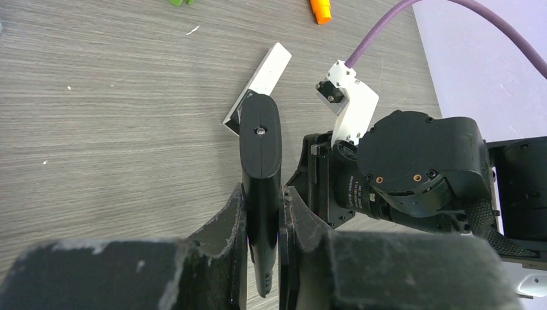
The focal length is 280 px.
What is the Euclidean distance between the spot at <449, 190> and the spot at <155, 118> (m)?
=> 0.277 m
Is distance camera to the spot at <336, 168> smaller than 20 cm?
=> nope
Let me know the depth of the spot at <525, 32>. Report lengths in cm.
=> 62.9 cm
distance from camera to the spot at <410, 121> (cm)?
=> 17.6 cm
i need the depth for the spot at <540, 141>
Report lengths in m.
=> 0.186 m
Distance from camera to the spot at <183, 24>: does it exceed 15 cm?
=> yep
